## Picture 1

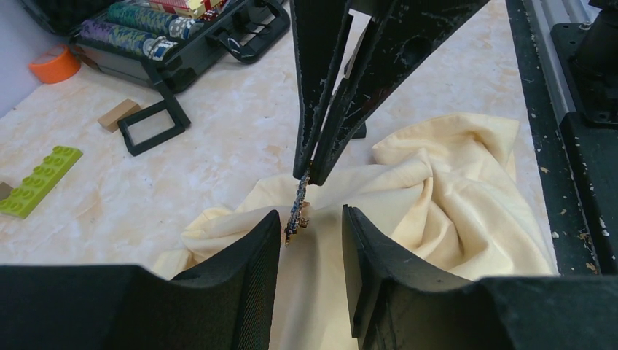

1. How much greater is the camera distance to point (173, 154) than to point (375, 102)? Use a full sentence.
Relative to point (375, 102), point (173, 154) is further back by 27.3cm.
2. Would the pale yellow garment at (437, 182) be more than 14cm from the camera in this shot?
Yes
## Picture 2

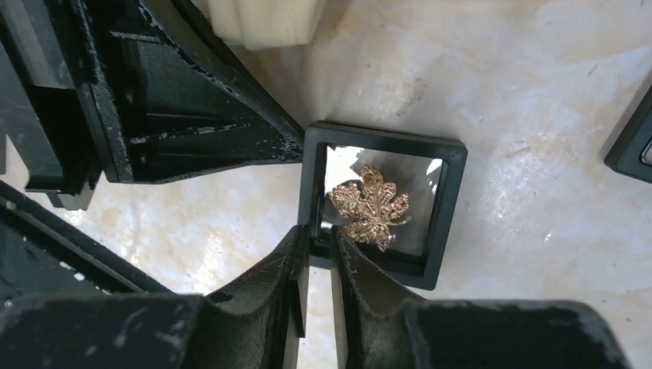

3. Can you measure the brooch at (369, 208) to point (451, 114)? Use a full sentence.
The real-world distance between the brooch at (369, 208) and point (451, 114) is approximately 5.8cm.
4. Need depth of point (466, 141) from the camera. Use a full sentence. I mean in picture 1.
The z-distance from the camera to point (466, 141) is 31.6cm.
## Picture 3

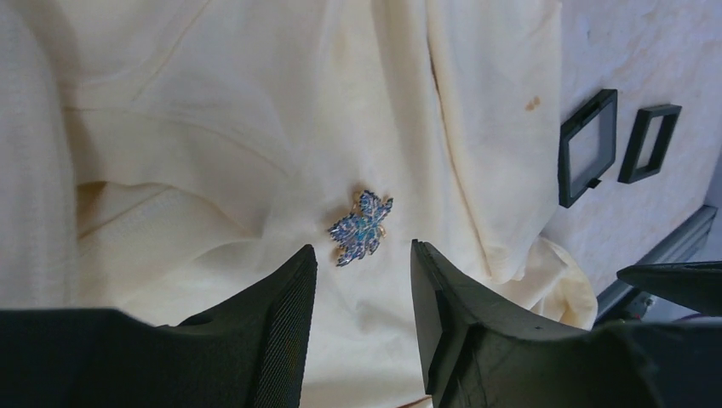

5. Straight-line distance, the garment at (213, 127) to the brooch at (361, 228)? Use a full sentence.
Going straight from the garment at (213, 127) to the brooch at (361, 228) covers 8.8cm.
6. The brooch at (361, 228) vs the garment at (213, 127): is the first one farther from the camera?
Yes
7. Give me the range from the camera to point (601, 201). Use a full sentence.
The depth at point (601, 201) is 34.9cm.
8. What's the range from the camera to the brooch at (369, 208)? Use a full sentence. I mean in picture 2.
Looking through the camera, the brooch at (369, 208) is about 16.3cm away.
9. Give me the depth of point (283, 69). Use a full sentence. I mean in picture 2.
The range from the camera to point (283, 69) is 17.0cm.
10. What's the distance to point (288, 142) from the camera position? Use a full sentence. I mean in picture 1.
Along the camera's viewing axis, point (288, 142) is 36.8cm out.
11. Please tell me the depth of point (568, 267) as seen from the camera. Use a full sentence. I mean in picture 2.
Judging by eye, point (568, 267) is 15.1cm from the camera.
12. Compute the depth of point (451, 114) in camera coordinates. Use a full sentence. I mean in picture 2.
In camera coordinates, point (451, 114) has a depth of 15.0cm.
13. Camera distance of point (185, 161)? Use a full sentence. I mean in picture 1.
The range from the camera to point (185, 161) is 36.6cm.
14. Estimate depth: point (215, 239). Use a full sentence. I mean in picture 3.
The camera sees point (215, 239) at a depth of 13.6cm.
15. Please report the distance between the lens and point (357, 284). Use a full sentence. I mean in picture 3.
The depth at point (357, 284) is 20.0cm.
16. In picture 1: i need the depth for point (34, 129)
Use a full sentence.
From where the picture was taken, point (34, 129) is about 43.3cm away.
